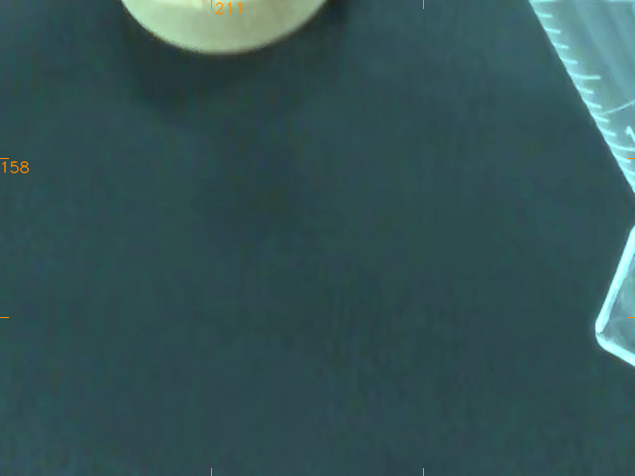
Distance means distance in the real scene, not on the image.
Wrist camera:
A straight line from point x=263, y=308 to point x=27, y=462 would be 8 cm long.
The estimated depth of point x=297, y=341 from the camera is 26 cm.
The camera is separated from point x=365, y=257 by 26 cm.
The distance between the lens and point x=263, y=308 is 26 cm.
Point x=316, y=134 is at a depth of 27 cm.
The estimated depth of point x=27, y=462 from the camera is 25 cm.
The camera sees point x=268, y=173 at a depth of 27 cm.
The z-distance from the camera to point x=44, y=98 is 28 cm.
